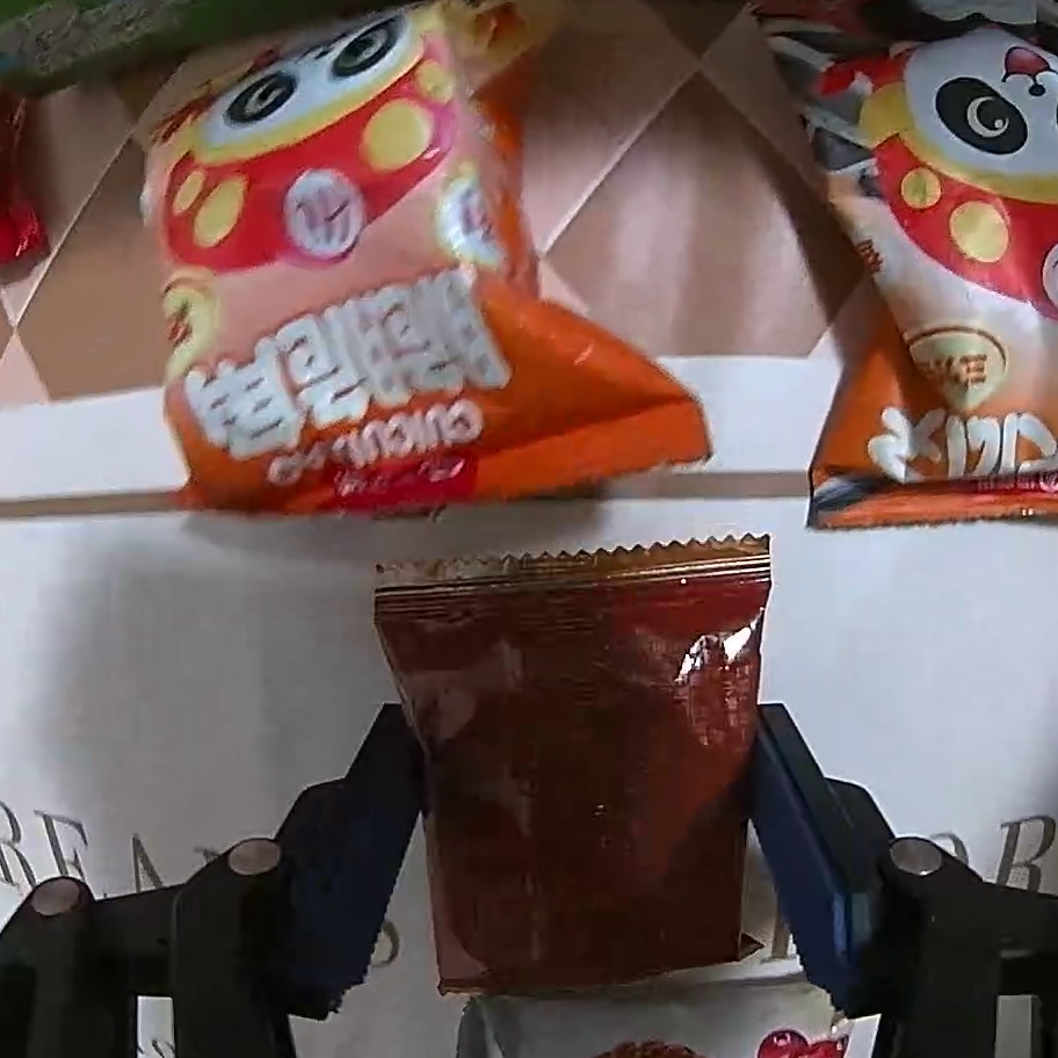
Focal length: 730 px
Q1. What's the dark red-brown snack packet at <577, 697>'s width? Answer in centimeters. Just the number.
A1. 4.8

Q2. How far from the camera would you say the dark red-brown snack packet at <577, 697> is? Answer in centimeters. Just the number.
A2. 10.2

